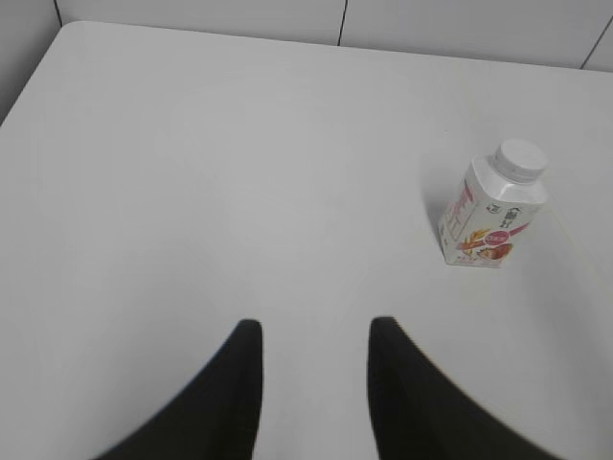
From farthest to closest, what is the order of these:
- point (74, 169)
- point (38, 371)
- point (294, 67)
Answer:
point (294, 67) → point (74, 169) → point (38, 371)

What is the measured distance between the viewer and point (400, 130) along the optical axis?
58.0cm

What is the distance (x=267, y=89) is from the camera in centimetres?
60.8

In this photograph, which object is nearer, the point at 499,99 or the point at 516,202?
the point at 516,202

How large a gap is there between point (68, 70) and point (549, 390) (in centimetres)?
62.0

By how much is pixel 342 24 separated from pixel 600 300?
1.591ft

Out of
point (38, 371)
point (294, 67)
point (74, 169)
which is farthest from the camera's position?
point (294, 67)

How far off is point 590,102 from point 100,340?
0.687 m

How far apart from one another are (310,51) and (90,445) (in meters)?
0.558

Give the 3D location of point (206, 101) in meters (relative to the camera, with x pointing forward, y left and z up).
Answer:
(0.577, 0.122, 0.138)

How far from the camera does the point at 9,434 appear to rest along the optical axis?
30.9 centimetres

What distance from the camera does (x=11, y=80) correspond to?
1.916 feet

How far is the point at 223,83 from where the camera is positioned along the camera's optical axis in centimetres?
60.6

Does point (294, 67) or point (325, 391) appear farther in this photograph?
point (294, 67)

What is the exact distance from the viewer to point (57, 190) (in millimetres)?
457

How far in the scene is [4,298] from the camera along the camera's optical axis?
375 millimetres

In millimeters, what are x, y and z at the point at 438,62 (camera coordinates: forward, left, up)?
(701, -195, 224)

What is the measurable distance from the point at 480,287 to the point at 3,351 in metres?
0.390

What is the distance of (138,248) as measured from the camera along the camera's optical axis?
419mm

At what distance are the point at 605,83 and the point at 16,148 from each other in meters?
0.789

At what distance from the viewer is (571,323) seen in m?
0.416

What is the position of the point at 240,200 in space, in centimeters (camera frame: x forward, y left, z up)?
(47.1, 6.6, 1.4)
